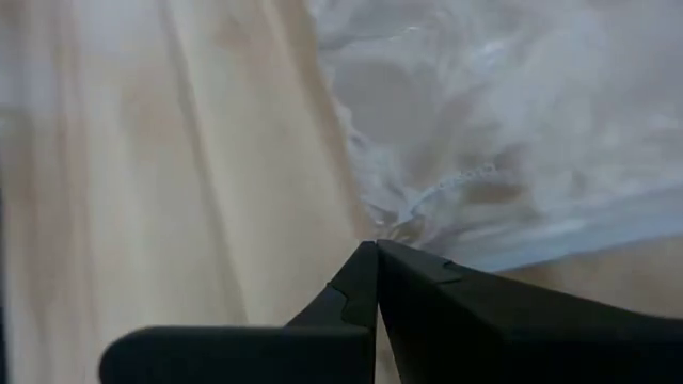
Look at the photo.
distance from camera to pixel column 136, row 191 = 15 centimetres
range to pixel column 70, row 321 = 15 centimetres
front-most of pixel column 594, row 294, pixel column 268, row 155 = pixel column 594, row 294
